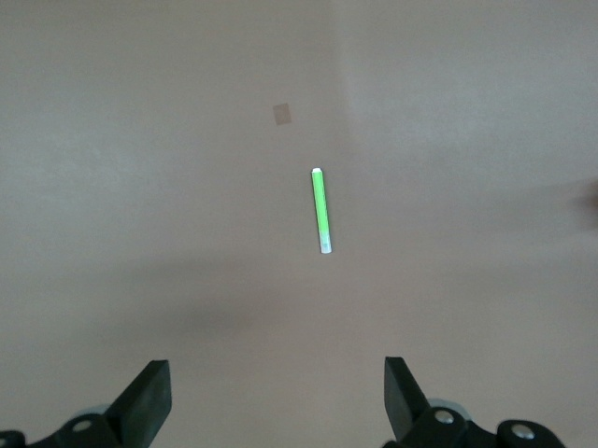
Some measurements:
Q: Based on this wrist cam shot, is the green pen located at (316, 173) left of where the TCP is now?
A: No.
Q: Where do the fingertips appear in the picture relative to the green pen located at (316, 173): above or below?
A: Below.
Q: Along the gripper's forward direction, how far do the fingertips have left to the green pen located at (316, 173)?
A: Approx. 40.4 cm.
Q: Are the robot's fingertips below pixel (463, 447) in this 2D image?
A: No.
